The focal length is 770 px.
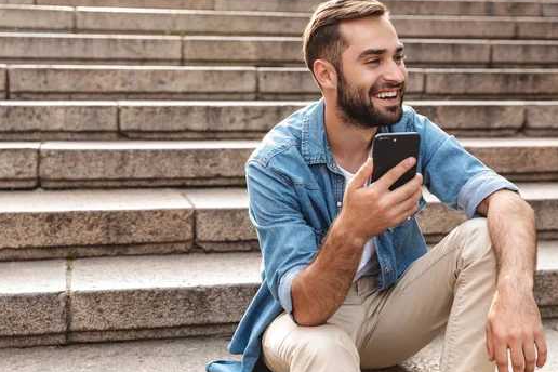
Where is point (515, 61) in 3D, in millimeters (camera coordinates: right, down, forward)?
(1896, -1003, 6203)

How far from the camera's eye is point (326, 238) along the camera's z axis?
2.36 m

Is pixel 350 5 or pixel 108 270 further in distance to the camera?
pixel 108 270

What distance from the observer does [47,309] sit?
315cm

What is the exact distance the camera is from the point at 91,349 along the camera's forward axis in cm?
317

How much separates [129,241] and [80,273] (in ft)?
1.10

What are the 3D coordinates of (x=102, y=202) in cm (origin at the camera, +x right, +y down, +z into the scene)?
(-88, 8, 384)

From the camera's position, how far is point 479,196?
105 inches

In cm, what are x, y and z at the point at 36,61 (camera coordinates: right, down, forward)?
(-173, -89, 546)

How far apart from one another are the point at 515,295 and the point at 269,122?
2757 millimetres

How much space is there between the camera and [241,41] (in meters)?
5.74

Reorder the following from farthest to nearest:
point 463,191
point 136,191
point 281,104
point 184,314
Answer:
1. point 281,104
2. point 136,191
3. point 184,314
4. point 463,191

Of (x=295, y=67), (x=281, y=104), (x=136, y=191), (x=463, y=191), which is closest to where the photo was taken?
(x=463, y=191)

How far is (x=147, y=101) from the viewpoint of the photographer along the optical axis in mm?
5157

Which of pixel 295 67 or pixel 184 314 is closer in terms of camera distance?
pixel 184 314

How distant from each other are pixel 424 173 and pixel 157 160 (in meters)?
1.83

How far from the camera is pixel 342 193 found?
2.72 metres

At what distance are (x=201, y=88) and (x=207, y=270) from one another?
6.78ft

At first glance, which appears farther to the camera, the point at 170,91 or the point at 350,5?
the point at 170,91

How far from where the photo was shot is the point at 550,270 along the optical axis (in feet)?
11.7

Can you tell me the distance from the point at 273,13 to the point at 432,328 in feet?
14.1

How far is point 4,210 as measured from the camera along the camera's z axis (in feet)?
11.8

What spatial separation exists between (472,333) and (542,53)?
4.36 m
